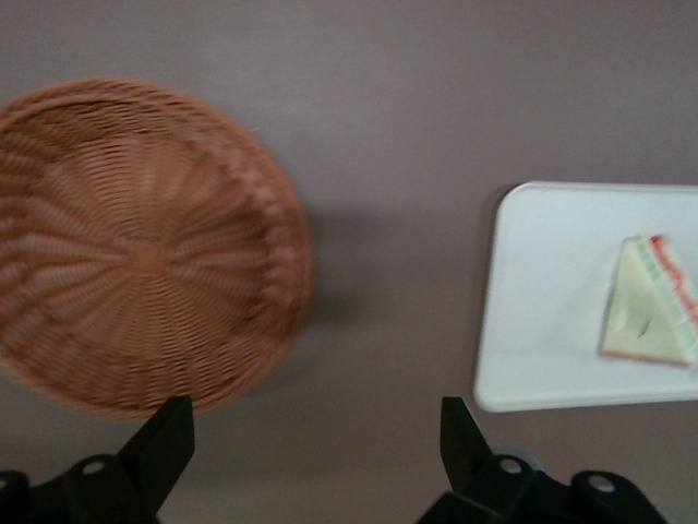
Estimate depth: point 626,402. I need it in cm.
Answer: About 53.4cm from the camera.
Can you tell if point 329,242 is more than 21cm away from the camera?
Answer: yes
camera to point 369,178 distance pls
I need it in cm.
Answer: Its depth is about 41.2cm.
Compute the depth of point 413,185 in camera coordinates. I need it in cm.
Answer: Its depth is about 42.1cm.
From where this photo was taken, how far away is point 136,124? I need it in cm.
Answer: 35.4cm.
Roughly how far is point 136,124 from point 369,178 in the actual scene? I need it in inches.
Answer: About 8.2in, straight-line.
